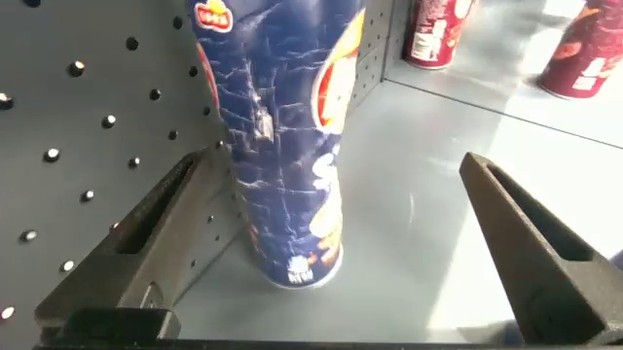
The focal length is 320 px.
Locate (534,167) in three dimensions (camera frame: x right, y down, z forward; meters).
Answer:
(0.225, -0.011, 0.316)

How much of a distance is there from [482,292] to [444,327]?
0.138 ft

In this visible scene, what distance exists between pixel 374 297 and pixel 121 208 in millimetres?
165

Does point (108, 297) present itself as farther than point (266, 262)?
No

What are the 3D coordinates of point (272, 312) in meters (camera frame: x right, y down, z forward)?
(-0.026, 0.088, 0.209)

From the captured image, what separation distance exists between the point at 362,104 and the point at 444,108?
0.101 m

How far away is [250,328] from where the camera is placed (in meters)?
0.201

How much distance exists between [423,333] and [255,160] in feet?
0.514

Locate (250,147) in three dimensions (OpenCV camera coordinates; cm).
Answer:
(-2.6, -1.3, 13.5)

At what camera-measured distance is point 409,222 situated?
0.264 meters

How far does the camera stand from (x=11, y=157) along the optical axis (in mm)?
109

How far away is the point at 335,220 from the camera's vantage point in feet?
0.622

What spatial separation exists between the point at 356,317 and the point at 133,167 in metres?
0.161

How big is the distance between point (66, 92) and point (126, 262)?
7.9 cm

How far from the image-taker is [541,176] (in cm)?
30.7

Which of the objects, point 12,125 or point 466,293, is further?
point 466,293

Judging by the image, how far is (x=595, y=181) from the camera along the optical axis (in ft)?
0.996

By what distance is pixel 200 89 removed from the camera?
6.62 inches

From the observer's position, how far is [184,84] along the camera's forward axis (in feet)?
0.520

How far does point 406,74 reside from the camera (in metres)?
0.448

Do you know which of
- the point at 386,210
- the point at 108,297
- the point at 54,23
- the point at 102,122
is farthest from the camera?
the point at 386,210

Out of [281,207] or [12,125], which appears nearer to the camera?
[12,125]

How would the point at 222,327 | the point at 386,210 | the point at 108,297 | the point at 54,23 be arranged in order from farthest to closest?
the point at 386,210 → the point at 222,327 → the point at 54,23 → the point at 108,297
